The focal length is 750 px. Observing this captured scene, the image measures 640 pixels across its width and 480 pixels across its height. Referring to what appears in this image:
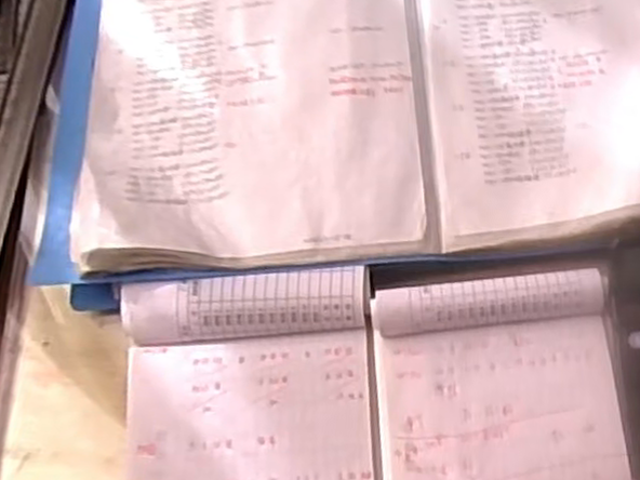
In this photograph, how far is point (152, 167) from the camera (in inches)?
19.97

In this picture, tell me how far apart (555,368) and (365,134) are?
0.621ft

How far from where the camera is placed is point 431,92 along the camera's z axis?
0.493 meters

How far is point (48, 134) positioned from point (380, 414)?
290 mm

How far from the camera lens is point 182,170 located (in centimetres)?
50.2

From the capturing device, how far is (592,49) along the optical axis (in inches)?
19.08

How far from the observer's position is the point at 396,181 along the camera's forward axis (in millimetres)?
472

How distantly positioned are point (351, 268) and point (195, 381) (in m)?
0.108

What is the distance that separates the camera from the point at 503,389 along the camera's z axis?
0.424m

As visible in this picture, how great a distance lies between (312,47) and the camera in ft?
1.699

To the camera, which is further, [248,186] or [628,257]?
[248,186]

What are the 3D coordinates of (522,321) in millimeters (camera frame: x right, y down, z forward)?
(120, 49, 432)

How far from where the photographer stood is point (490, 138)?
47.2 cm

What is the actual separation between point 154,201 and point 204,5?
0.160 meters

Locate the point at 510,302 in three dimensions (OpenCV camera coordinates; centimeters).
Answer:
(11.2, 3.7, 43.1)

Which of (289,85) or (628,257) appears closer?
(628,257)

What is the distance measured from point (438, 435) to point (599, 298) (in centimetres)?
12.2

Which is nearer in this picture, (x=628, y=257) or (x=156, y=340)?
(x=628, y=257)

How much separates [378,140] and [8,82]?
27.6cm

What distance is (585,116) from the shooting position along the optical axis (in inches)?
18.32

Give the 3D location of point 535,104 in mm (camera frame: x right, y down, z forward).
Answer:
(142, -90, 477)
